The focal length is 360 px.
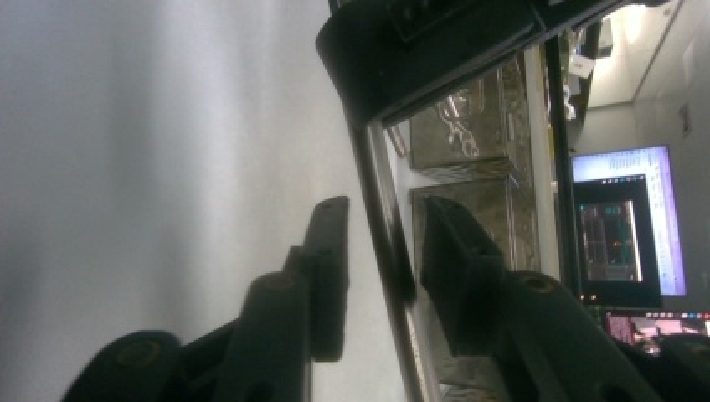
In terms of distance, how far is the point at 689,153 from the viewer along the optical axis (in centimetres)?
272.9

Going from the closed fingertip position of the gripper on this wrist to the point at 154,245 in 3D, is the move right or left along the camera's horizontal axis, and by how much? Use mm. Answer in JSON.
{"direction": "left", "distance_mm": 69}

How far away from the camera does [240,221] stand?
0.140 meters

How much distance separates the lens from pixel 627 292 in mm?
1521

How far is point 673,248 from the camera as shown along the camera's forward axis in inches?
103.68

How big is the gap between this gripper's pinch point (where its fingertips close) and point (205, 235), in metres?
0.062

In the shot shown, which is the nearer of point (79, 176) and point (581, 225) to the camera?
point (79, 176)

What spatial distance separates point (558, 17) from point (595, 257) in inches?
73.69

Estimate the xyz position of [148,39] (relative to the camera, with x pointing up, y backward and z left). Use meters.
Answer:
(0.051, -0.112, 0.064)

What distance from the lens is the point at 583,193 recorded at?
5.512 feet

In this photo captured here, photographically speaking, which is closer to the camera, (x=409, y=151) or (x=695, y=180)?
(x=409, y=151)

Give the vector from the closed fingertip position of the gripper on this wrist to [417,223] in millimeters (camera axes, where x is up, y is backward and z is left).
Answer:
(-9, -181, -43)

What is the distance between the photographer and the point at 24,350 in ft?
0.268

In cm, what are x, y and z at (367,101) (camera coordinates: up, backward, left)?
(1.8, -6.5, -0.3)

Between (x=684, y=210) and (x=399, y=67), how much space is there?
3551 millimetres

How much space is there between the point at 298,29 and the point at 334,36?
132mm

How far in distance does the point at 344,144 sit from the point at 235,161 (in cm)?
8.4

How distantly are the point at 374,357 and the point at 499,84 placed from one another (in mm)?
210

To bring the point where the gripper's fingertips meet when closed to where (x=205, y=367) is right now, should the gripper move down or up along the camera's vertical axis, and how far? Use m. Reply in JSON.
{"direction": "down", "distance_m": 0.019}

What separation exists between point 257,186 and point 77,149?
6.4 centimetres

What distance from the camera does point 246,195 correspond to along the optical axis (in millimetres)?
144

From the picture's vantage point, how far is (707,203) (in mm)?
2599

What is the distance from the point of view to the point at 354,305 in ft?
0.681

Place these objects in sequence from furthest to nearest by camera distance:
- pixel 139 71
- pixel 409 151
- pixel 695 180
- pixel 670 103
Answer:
1. pixel 670 103
2. pixel 695 180
3. pixel 409 151
4. pixel 139 71

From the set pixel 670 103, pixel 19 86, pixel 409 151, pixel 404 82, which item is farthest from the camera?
pixel 670 103

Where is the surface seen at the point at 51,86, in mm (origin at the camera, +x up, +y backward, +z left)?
(29, -90, 75)

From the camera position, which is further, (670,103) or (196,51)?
(670,103)
